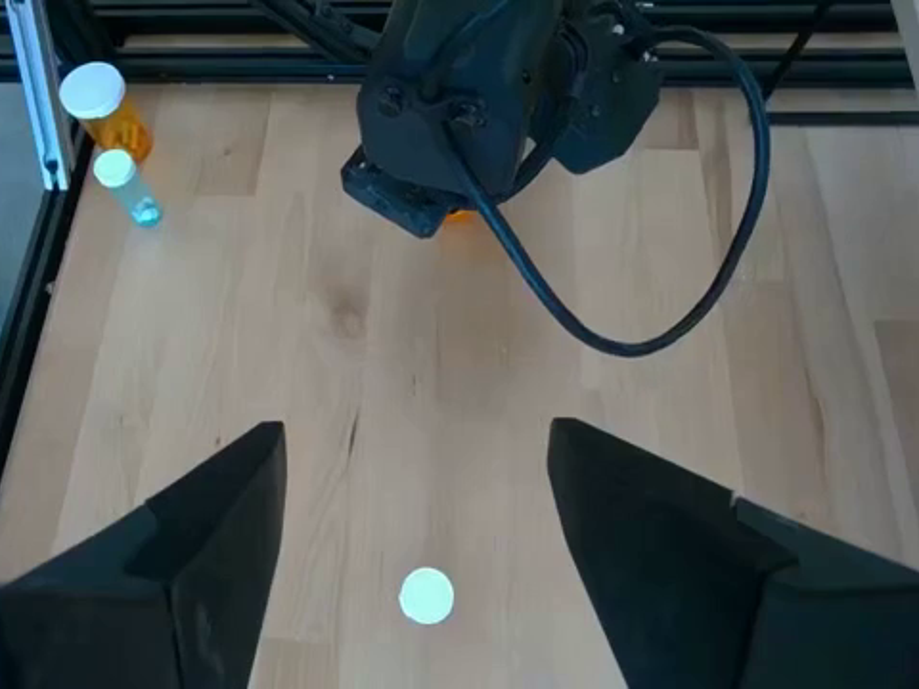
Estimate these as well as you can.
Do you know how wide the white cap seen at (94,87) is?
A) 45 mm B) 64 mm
A
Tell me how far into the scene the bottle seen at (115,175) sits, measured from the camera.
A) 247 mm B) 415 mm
B
